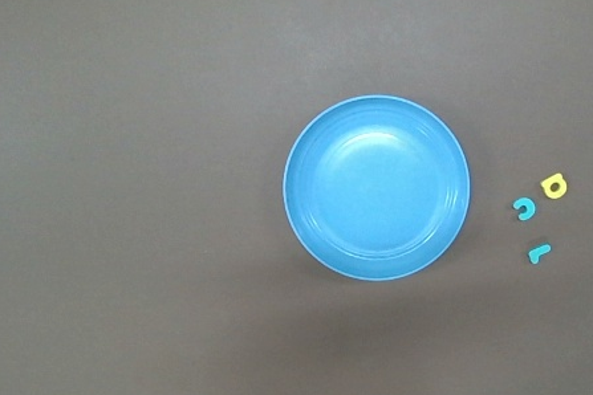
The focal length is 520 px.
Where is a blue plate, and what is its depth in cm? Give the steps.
Location: (377, 179)
Endpoints: (284, 188), (468, 188)
Apparent size = 468 - 284 = 184 px
Physical size ≈ 19.6 cm
Distance from the camera = focal length · physical size / apparent size = 520 · 19.6 / 184 = 55.4 cm
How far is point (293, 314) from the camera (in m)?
0.596
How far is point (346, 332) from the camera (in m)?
0.600
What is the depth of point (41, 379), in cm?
60.8
